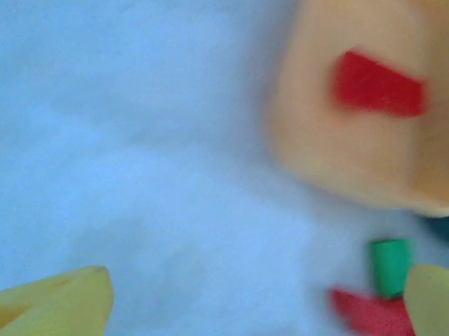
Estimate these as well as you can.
(1) Is the green brick at (389, 264) sitting left or right of the fingertips?
Solution: right
(2) Is the green brick at (389, 264) still farther away than 0.29m along the line the tool tip is pointing? Answer yes or no.
Solution: no
